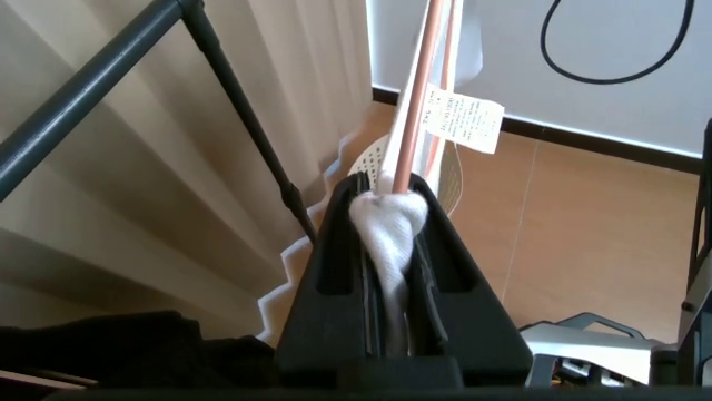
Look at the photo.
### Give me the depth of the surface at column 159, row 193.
Maybe 69.7 centimeters.

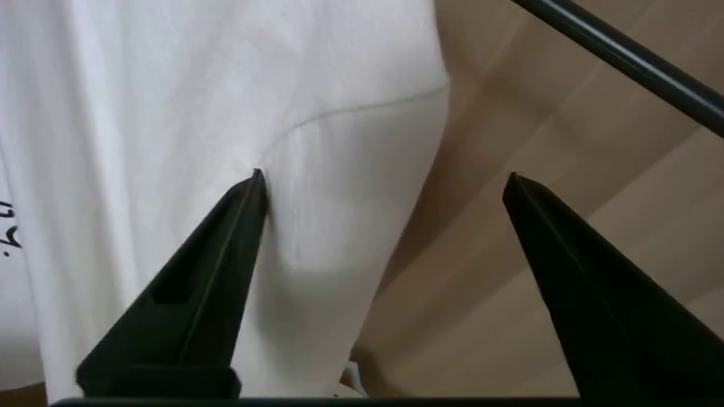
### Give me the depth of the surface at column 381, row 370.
Maybe 115.3 centimeters.

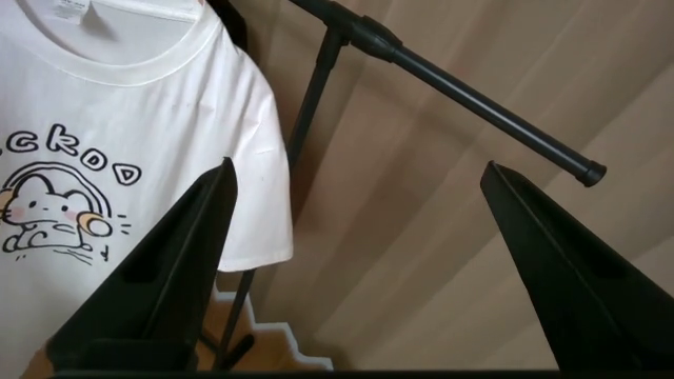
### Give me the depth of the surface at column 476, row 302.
Maybe 78.0 centimeters.

